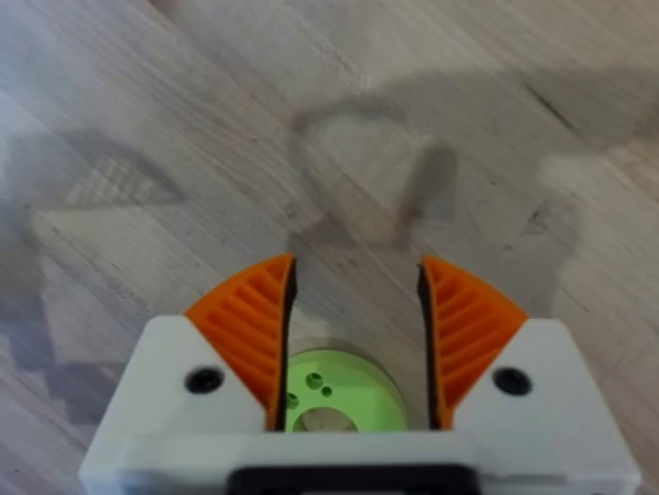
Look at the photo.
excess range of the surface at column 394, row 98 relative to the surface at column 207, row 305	4in
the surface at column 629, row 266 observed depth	10in
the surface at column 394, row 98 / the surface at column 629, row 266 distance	6in
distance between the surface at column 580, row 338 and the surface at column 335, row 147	6in
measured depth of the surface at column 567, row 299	10in
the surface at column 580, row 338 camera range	10in
